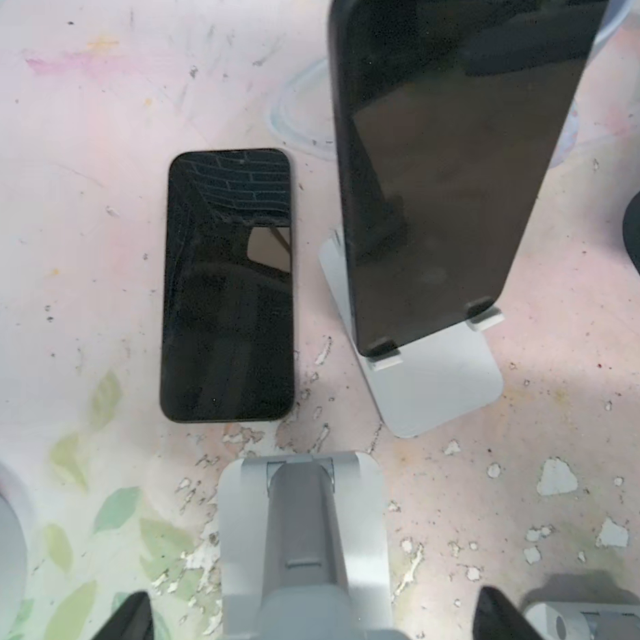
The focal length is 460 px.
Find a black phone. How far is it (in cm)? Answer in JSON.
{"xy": [229, 258], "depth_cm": 25.8}
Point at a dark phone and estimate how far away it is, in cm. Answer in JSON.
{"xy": [466, 13], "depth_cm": 10.3}
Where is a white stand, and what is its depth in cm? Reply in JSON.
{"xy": [434, 381], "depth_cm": 24.1}
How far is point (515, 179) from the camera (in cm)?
15.2
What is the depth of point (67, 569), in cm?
23.2
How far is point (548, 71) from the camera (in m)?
0.123
